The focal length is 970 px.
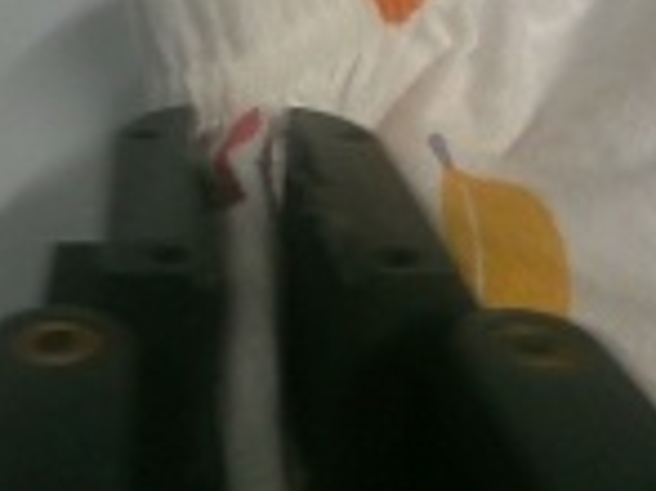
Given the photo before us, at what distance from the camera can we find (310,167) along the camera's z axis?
0.299ft

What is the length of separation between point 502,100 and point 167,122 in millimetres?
38

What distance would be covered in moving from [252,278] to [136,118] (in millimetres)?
21

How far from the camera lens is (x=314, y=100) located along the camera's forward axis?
0.103 meters

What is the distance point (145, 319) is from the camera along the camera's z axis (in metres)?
0.075

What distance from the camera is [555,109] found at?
0.114 m

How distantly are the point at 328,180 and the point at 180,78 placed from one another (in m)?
0.021

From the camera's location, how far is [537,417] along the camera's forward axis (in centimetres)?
6.7

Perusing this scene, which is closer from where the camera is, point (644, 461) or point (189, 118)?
point (644, 461)

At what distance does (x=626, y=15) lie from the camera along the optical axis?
0.401 ft

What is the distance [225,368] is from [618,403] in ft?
0.107

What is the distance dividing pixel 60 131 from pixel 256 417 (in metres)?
0.044

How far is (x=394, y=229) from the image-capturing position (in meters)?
0.083

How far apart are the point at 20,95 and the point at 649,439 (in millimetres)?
78

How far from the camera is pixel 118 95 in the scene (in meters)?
0.106

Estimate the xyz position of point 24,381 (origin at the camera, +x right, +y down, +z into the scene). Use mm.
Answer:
(-21, 9, 64)

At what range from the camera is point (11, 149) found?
4.27 inches

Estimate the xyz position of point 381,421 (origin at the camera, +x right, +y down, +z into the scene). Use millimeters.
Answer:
(4, 13, 78)

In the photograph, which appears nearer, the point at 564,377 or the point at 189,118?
the point at 564,377

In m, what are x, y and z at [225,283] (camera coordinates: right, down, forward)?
(-0.009, 0.003, 0.087)
